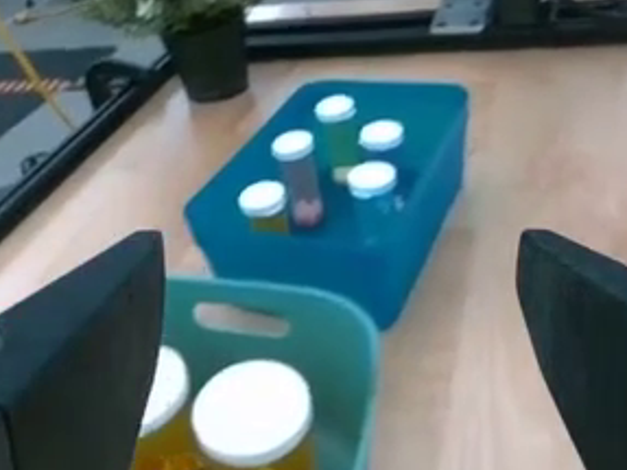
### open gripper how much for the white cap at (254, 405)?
0.045 metres.

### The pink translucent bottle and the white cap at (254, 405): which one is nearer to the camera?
The white cap.

